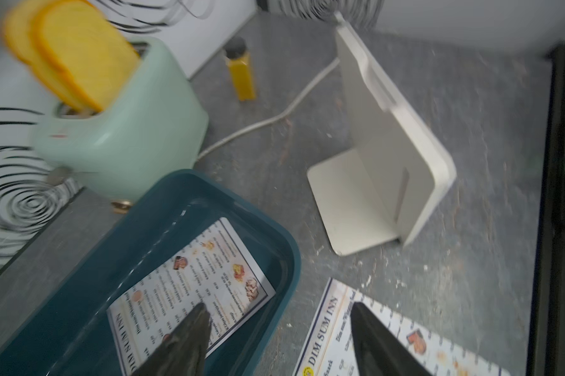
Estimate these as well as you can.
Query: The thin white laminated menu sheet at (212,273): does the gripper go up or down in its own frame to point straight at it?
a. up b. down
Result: b. down
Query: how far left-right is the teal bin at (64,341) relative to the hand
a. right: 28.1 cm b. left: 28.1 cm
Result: b. left: 28.1 cm
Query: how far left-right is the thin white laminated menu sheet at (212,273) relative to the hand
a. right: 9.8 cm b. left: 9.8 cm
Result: b. left: 9.8 cm
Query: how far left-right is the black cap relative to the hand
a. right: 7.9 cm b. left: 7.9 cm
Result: b. left: 7.9 cm
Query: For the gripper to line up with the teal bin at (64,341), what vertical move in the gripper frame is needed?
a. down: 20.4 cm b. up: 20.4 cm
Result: a. down: 20.4 cm
